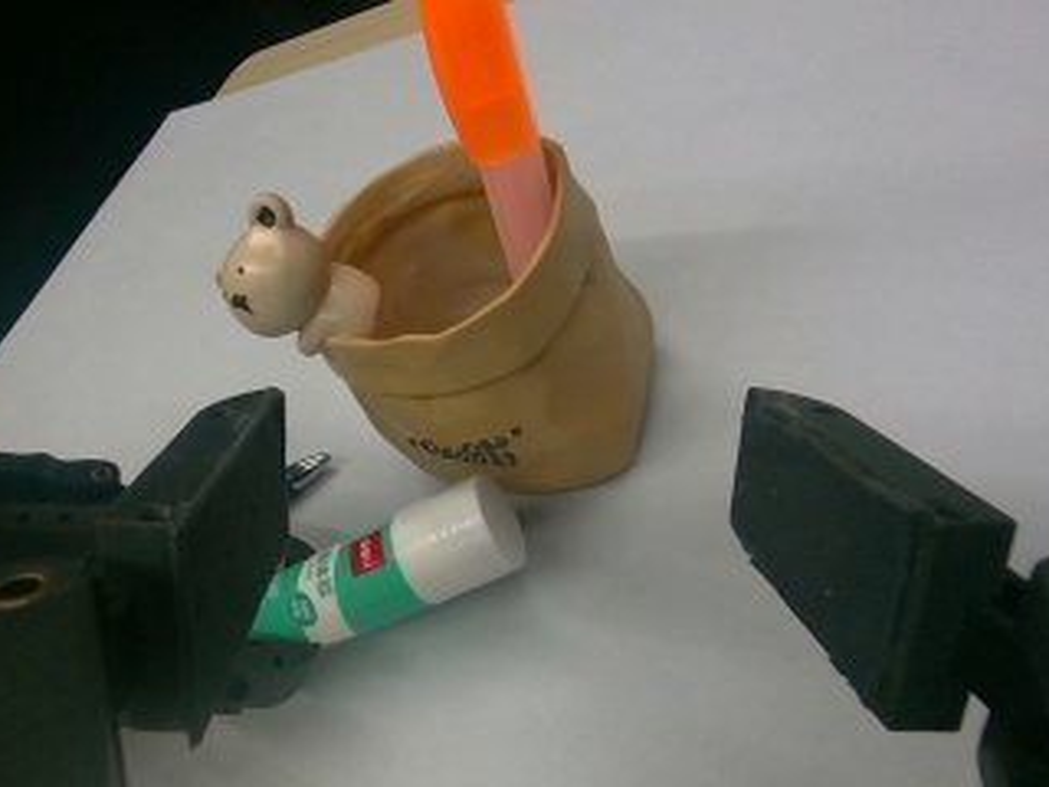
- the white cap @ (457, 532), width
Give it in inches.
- 1.3in.
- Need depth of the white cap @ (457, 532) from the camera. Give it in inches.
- 7.1in.
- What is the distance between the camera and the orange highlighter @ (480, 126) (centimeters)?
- 14.1cm.
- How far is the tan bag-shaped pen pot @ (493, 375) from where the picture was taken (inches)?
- 6.2in.
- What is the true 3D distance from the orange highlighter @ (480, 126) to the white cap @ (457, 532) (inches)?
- 3.8in.
